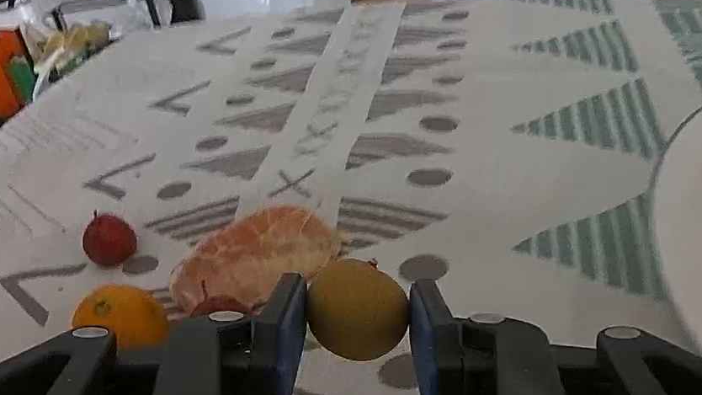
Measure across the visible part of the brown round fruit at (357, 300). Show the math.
True size ≈ 2.1 cm
Opposite edges: (357, 260), (357, 360)
Size in the image = 360 - 260 = 100 px
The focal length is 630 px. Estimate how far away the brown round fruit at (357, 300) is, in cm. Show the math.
Depth = focal length × true size / size in the image = 630 × 2.1 / 100 = 13.2 cm
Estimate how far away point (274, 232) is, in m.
0.248
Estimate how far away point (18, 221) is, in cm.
31.3
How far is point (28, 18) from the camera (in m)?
1.824
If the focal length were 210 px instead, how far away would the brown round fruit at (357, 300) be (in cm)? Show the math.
Depth = focal length × true size / size in the image = 210 × 2.1 / 100 = 4.4 cm
